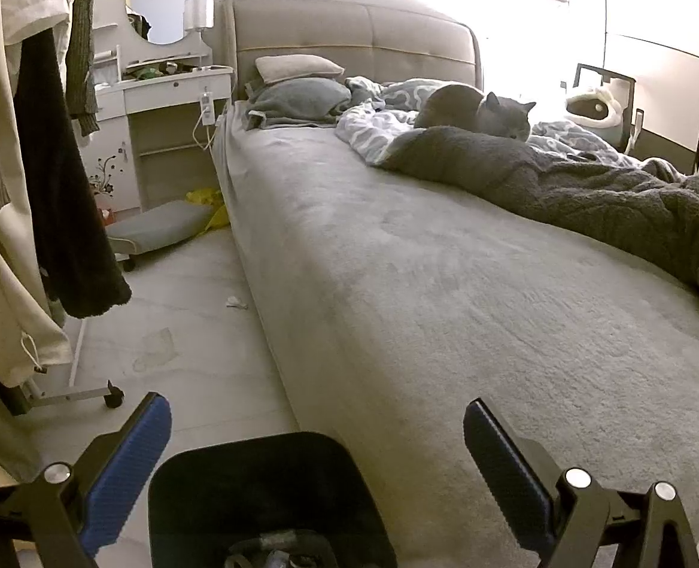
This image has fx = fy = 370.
* **greater camera distance (the surface at (251,30), the surface at (613,210)):** the surface at (251,30)
* **greater camera distance (the surface at (30,160), the surface at (234,297)):** the surface at (234,297)
* **greater camera distance (the surface at (35,133), the surface at (161,543)):** the surface at (35,133)
* **the surface at (1,315) depth from viewpoint:** 33.1 cm
* **measured distance the surface at (30,160) to the surface at (161,543):** 52.6 cm
* **the surface at (35,133) distance from the surface at (234,297):** 75.1 cm
